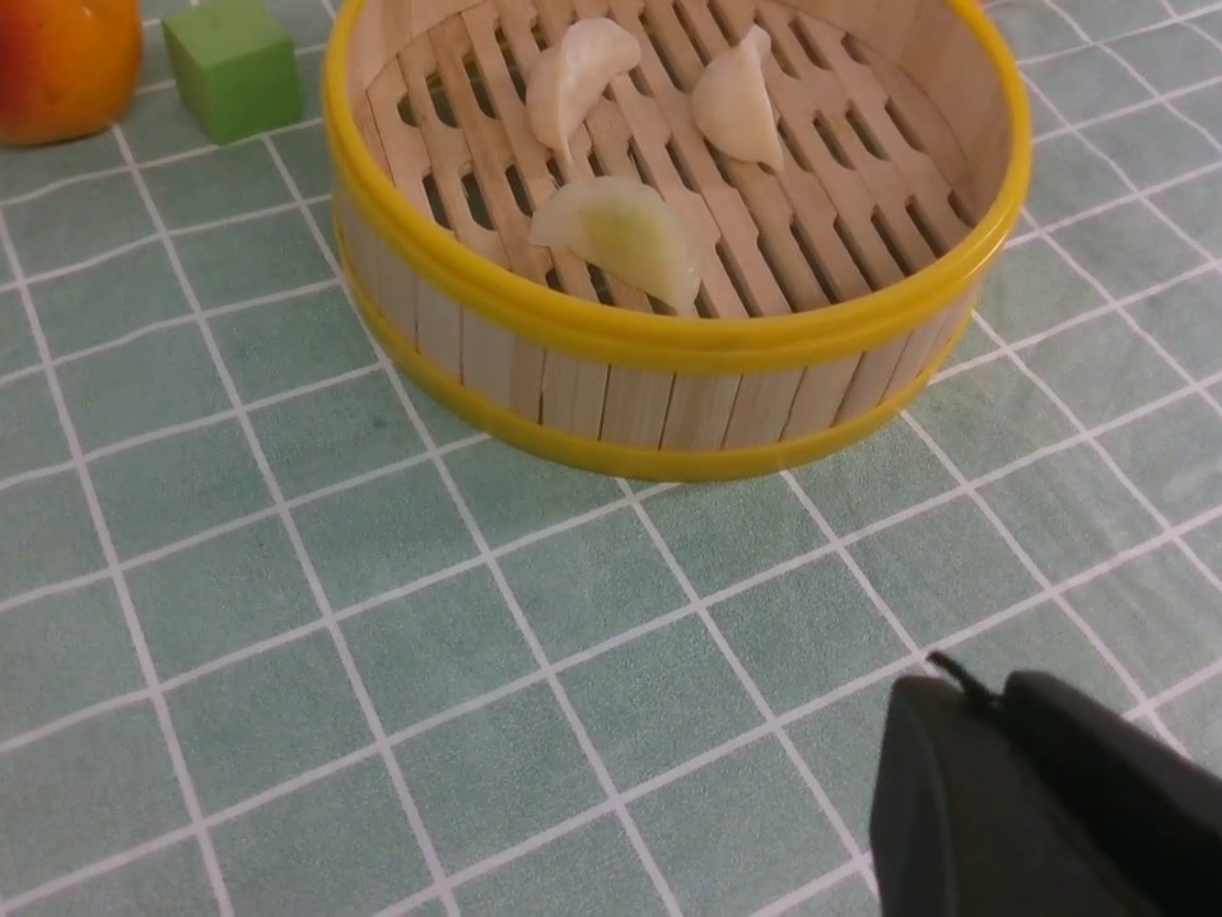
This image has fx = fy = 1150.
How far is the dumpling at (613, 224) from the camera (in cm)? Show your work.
Real size ~ 5.0 cm
Opposite edges: (551, 196), (698, 264)
Apparent size = sqrt((698 - 551)**2 + (264 - 196)**2) = 162 px
Depth = focal length * real size / apparent size = 1150 * 5.0 / 162 = 35.5 cm
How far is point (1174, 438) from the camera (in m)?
0.384
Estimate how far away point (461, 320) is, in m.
0.321
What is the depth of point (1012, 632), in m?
0.336
